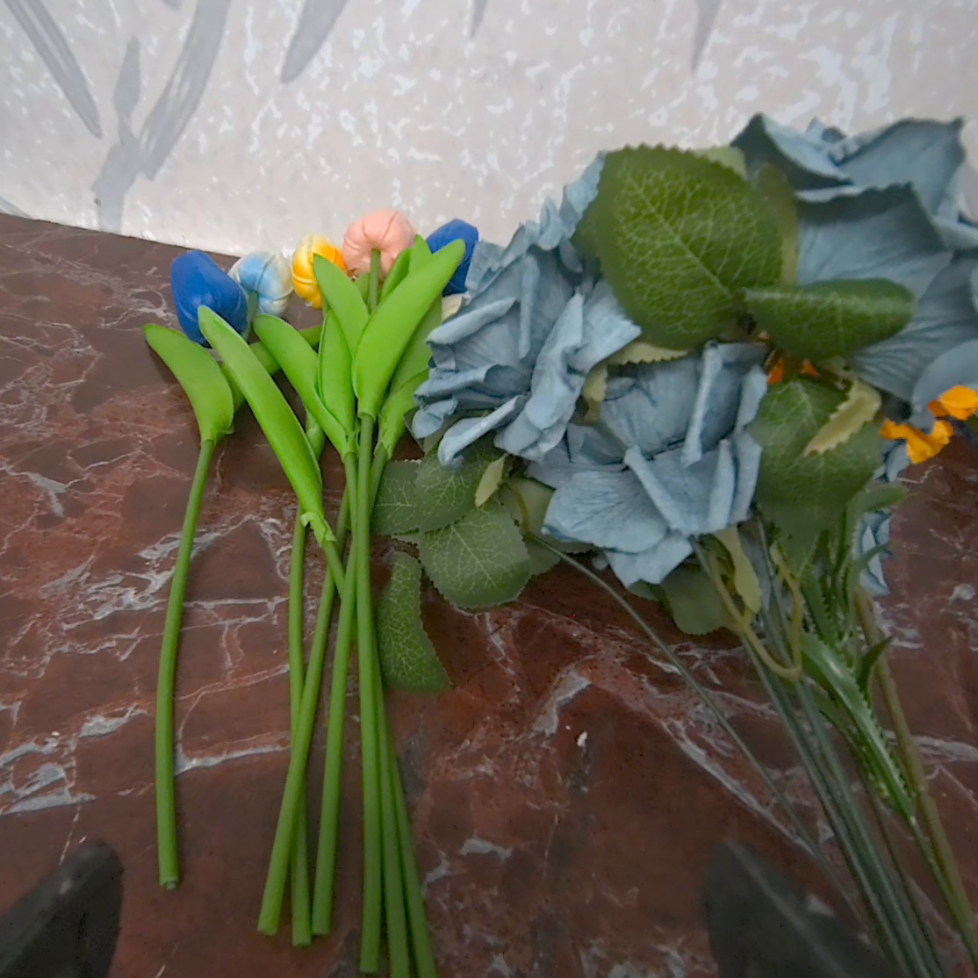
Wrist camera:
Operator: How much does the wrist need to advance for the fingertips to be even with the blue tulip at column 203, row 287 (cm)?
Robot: approximately 23cm
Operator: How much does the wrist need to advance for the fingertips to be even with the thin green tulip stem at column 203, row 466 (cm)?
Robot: approximately 16cm
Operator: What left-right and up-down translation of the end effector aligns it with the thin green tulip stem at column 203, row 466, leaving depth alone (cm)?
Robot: 9cm to the left, 0cm up
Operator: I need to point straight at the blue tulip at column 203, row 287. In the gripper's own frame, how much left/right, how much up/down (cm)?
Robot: 10cm to the left, 6cm up
